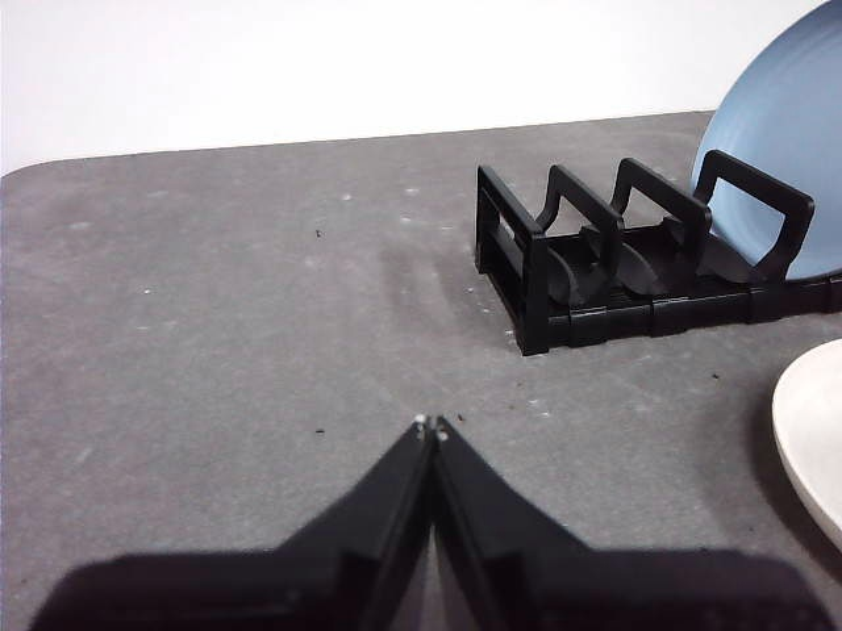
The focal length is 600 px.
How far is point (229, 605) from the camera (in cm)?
5.2
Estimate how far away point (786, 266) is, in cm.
36.5
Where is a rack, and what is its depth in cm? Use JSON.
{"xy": [609, 281], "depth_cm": 35.1}
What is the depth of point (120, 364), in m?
0.353
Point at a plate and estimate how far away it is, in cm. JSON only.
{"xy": [776, 121], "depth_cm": 43.8}
